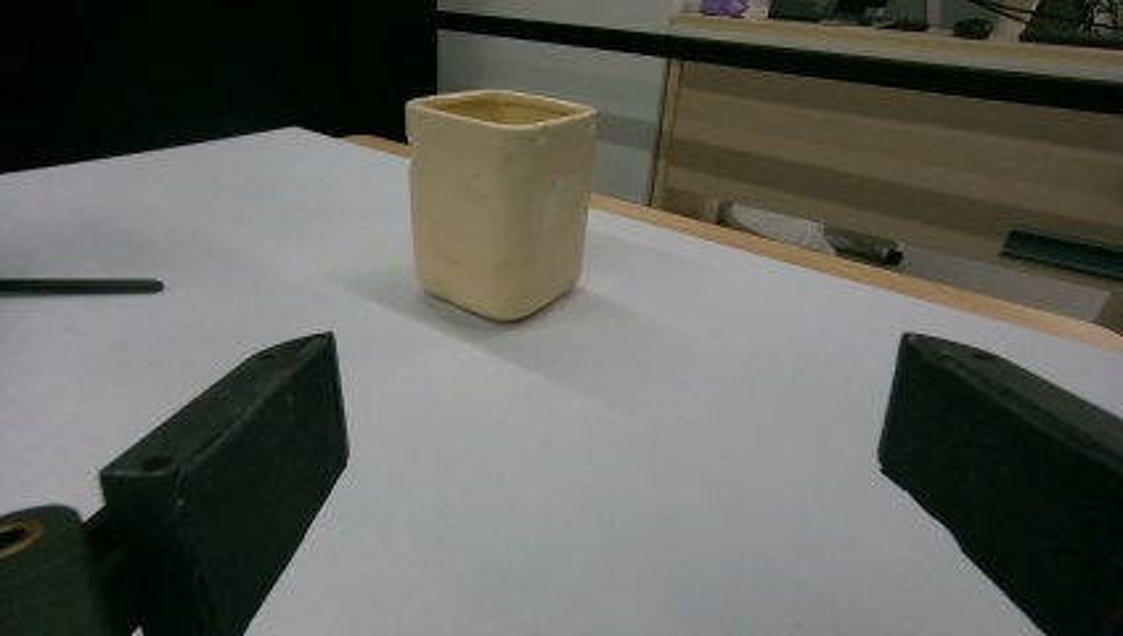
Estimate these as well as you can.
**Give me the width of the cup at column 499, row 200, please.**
around 0.10 metres

